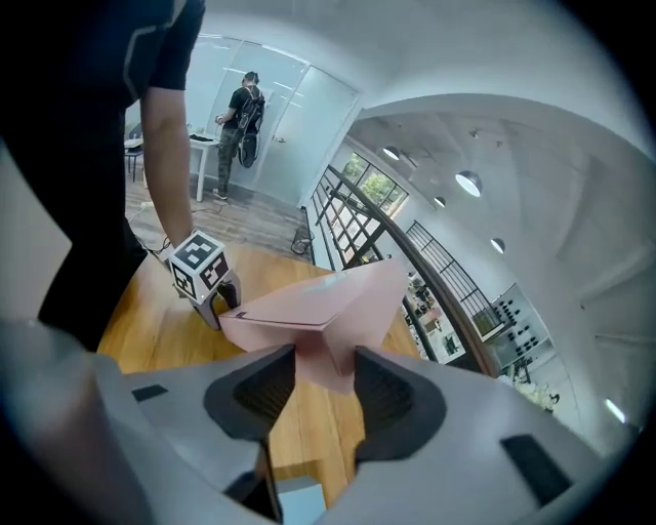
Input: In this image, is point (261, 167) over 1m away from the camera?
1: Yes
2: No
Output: 1: Yes
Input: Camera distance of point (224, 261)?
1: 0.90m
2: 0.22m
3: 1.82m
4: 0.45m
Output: 2: 0.22m
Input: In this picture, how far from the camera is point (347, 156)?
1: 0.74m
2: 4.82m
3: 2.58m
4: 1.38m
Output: 2: 4.82m
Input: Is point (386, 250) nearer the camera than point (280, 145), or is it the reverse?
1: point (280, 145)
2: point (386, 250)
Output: 1: point (280, 145)
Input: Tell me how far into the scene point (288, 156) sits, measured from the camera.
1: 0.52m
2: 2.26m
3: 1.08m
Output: 2: 2.26m
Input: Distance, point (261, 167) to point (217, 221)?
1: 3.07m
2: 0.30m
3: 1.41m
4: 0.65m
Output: 3: 1.41m
